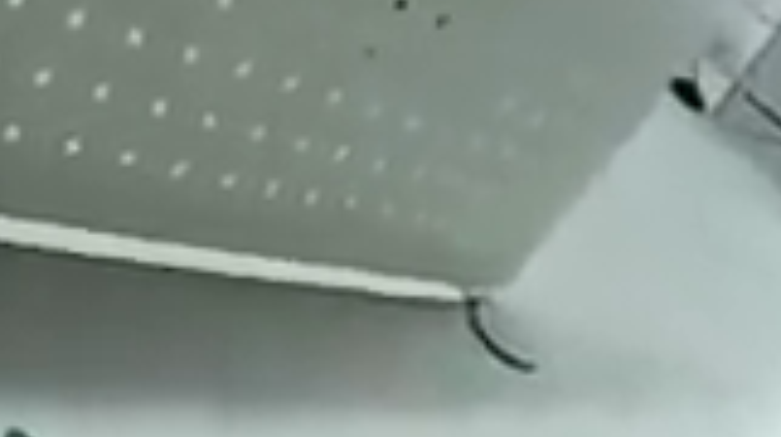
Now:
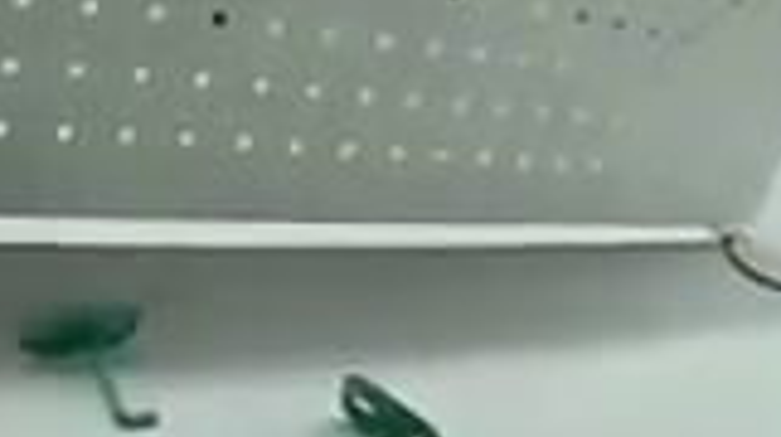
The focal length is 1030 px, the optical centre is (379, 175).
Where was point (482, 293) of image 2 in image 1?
[191, 330]
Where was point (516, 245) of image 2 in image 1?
[241, 274]
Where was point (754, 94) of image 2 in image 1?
[534, 162]
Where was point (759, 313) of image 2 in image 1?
[485, 391]
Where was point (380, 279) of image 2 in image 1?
[82, 295]
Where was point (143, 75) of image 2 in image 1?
out of view
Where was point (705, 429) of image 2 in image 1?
out of view
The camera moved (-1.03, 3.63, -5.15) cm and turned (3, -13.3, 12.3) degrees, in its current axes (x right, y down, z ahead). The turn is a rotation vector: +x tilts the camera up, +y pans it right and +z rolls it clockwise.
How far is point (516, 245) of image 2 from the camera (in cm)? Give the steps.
In image 1: (241, 274)
Lens distortion: small
Corrected for the turn = (241, 274) rotated by (-3, 13.3, -12.3) degrees = (510, 330)
Parallax in y = 330 - 245 = 85 px
Pixels from centre = 330 - 175 = 155 px
Depth = (focal length * move down - pixels from centre * move ahead) / parallax = (1030 * 3.63 - 155 * (-5.15)) / 85 = (3738.9 - (-798.25)) / 85 = 4537.15 / 85 = 53.4 cm
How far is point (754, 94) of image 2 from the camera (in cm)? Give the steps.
In image 1: (534, 162)
Lens distortion: too large to triangulate
Depth by eye: about 56.6 cm
